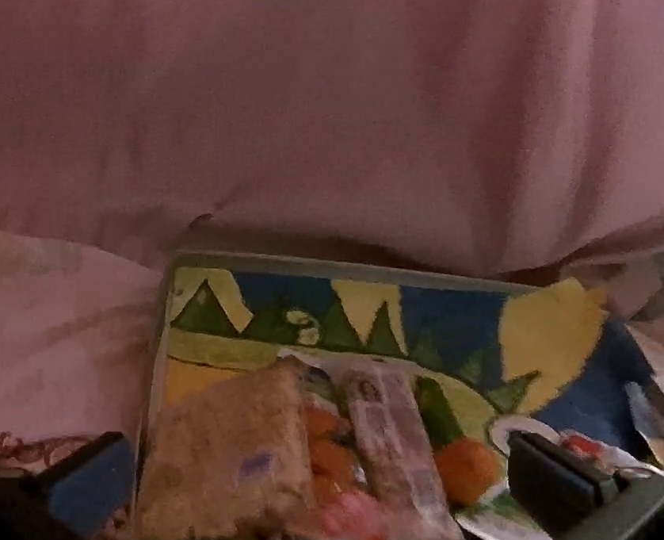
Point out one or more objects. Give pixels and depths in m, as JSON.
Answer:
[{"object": "rice-cracker packet", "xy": [229, 451], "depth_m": 0.229}]

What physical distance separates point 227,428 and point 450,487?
12.0 cm

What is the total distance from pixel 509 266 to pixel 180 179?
0.315m

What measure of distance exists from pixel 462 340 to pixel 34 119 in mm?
434

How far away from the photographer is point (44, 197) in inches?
18.14

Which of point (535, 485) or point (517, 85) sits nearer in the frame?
point (535, 485)

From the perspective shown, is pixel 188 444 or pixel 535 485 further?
pixel 188 444

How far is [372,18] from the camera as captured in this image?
501mm

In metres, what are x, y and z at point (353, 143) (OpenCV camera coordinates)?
(0.020, -0.115, 0.528)

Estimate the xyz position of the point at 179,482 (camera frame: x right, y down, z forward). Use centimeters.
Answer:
(-6.1, 8.5, 22.0)

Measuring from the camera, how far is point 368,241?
1.702ft

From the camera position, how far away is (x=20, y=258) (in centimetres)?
36.6

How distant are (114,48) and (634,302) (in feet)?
1.896

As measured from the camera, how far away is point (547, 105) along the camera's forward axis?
18.29 inches

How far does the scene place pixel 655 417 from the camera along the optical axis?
37.3cm

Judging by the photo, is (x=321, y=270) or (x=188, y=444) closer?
(x=188, y=444)

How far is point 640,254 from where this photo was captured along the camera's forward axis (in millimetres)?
547

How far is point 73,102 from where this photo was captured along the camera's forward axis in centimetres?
50.1
